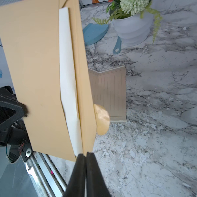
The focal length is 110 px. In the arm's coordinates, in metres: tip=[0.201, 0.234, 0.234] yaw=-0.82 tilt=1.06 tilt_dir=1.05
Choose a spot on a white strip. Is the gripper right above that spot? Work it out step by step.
White strip: at (68, 85)
Spot straight below the gripper: (127, 164)
Offset right in the picture ≈ -0.011 m
Offset up in the picture ≈ 0.068 m
Picture right, in the arm's axes = (cos(yaw), sin(yaw)) = (cos(-0.82), sin(-0.82)) = (0.682, -0.731)
Picture up, in the arm's axes = (-sin(yaw), cos(yaw)) = (0.731, 0.682)
Move = offset right × picture right + offset up × picture up = -0.011 × (0.682, -0.731) + 0.068 × (0.731, 0.682) = (0.042, 0.054) m
New position = tip + move = (0.201, 0.234) + (0.042, 0.054) = (0.243, 0.288) m
Distance to move = √(0.042² + 0.054²) = 0.068 m
Lined up (within 0.02 m)? 0.068 ≥ 0.02, so no
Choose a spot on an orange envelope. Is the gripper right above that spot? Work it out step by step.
Orange envelope: at (34, 76)
Spot straight below the gripper: (127, 164)
Offset right in the picture ≈ -0.058 m
Offset up in the picture ≈ 0.089 m
Picture right, in the arm's axes = (cos(yaw), sin(yaw)) = (cos(-0.82), sin(-0.82)) = (0.682, -0.731)
Picture up, in the arm's axes = (-sin(yaw), cos(yaw)) = (0.731, 0.682)
Move = offset right × picture right + offset up × picture up = -0.058 × (0.682, -0.731) + 0.089 × (0.731, 0.682) = (0.026, 0.103) m
New position = tip + move = (0.201, 0.234) + (0.026, 0.103) = (0.227, 0.337) m
Distance to move = √(0.026² + 0.103²) = 0.106 m
Lined up (within 0.02 m)? 0.106 ≥ 0.02, so no
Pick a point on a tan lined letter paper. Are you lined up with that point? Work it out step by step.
Tan lined letter paper: at (110, 95)
Spot straight below the gripper: (127, 164)
Offset right in the picture ≈ -0.018 m
Offset up in the picture ≈ 0.185 m
Picture right, in the arm's axes = (cos(yaw), sin(yaw)) = (cos(-0.82), sin(-0.82)) = (0.682, -0.731)
Picture up, in the arm's axes = (-sin(yaw), cos(yaw)) = (0.731, 0.682)
Move = offset right × picture right + offset up × picture up = -0.018 × (0.682, -0.731) + 0.185 × (0.731, 0.682) = (0.123, 0.139) m
New position = tip + move = (0.201, 0.234) + (0.123, 0.139) = (0.324, 0.373) m
Distance to move = √(0.123² + 0.139²) = 0.186 m
Lined up (within 0.02 m)? 0.186 ≥ 0.02, so no
